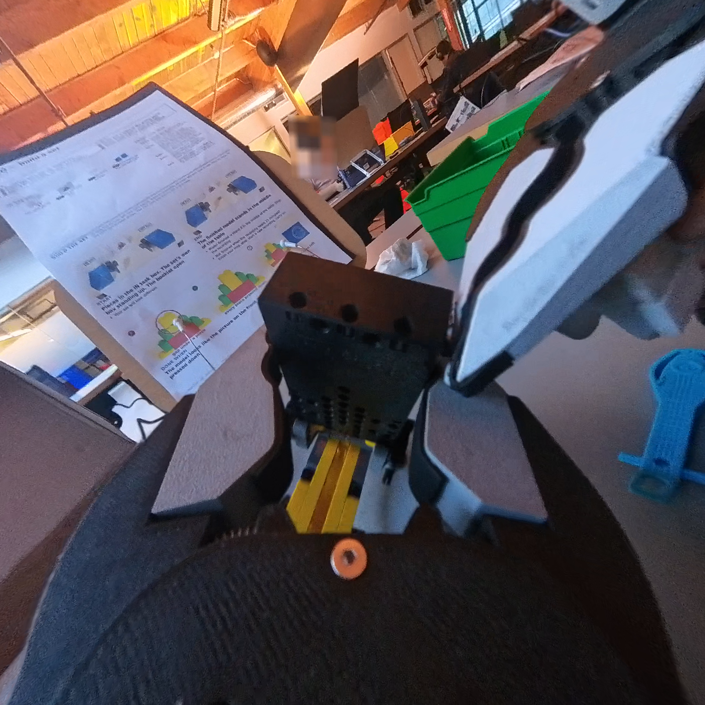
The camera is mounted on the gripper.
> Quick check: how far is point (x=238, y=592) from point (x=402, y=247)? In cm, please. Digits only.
47.7
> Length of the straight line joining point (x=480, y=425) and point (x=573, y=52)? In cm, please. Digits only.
74.3
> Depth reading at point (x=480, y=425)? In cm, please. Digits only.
8.0
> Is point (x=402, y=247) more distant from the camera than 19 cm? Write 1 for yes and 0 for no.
1
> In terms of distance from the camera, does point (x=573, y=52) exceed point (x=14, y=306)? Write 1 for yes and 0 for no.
0
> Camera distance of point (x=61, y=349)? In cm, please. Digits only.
418.2
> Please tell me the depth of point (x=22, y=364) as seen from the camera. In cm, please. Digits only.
398.4
